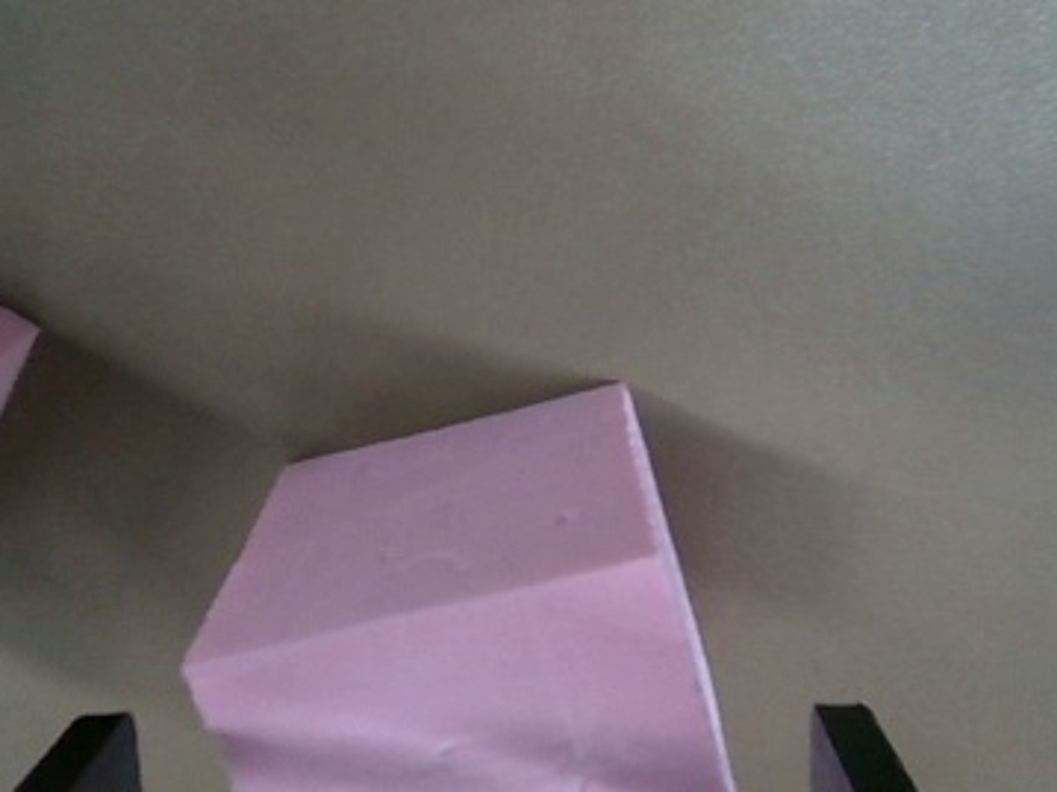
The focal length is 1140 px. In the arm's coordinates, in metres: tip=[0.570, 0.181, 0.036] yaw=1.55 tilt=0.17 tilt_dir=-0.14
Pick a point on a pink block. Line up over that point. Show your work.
Pink block: pixel (449, 675)
Where the gripper would land: (476, 728)
Offset right in the picture ~ -0.001 m
Offset up in the picture ~ 0.021 m
Picture right, in the arm's axes = (cos(yaw), sin(yaw)) = (cos(1.55), sin(1.55)) = (0.021, 1.000)
Picture up, in the arm's axes = (-sin(yaw), cos(yaw)) = (-1.000, 0.021)
Move = offset right * picture right + offset up * picture up = -0.001 * (0.021, 1.000) + 0.021 * (-1.000, 0.021) = (-0.021, -0.001) m
Target = tip + move = (0.570, 0.181) + (-0.021, -0.001) = (0.549, 0.180) m
Length of the move = sqrt((-0.021)**2 + (-0.001)**2) = 0.021 m
Lined up before moving (within 0.02 m)? 0.021 >= 0.02, so no
